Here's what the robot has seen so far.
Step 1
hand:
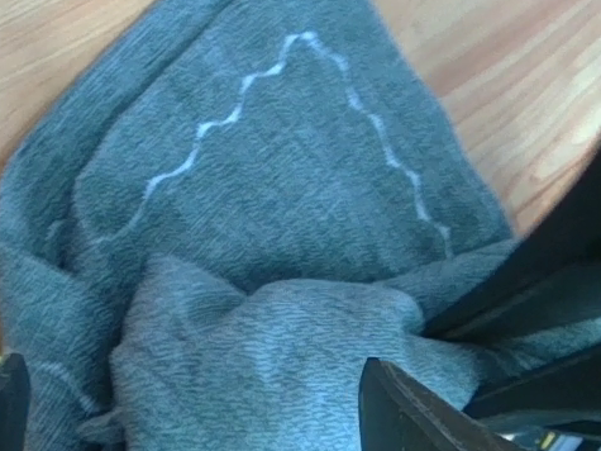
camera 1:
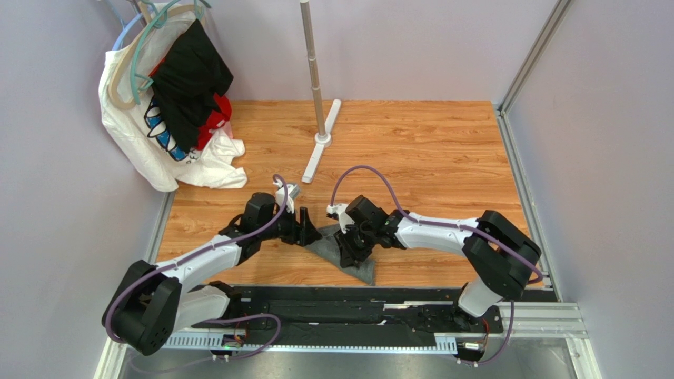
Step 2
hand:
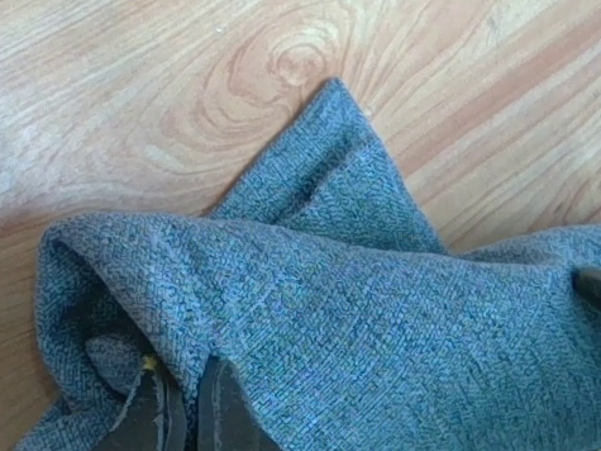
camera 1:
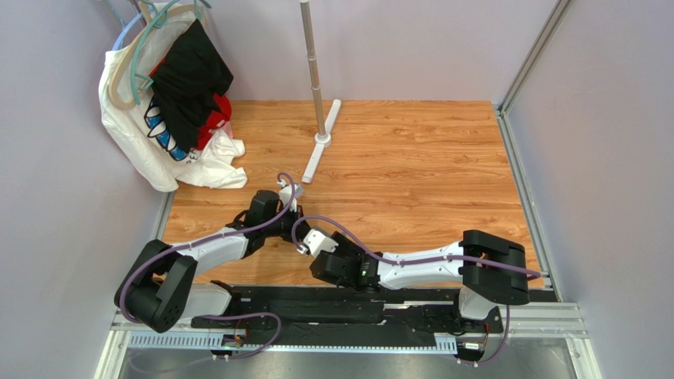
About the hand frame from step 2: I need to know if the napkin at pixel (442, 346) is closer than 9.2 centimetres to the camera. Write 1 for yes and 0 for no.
0

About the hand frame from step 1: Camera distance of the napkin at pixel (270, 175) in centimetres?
Close to 22.5 centimetres.

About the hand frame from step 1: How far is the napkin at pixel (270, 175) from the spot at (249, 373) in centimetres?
The distance is about 6.8 centimetres.

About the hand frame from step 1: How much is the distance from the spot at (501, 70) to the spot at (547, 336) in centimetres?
I get 10.5 centimetres.

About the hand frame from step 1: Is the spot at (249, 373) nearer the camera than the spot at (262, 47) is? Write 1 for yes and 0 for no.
1

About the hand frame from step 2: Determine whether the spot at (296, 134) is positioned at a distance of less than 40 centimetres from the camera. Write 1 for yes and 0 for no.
1

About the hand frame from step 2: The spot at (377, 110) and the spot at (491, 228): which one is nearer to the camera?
The spot at (377, 110) is closest.

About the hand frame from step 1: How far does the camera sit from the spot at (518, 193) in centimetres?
That's 30.4 centimetres.

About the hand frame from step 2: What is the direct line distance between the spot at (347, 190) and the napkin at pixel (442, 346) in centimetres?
That's roughly 5.1 centimetres.

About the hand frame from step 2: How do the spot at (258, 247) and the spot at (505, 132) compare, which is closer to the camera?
The spot at (258, 247), it seems.

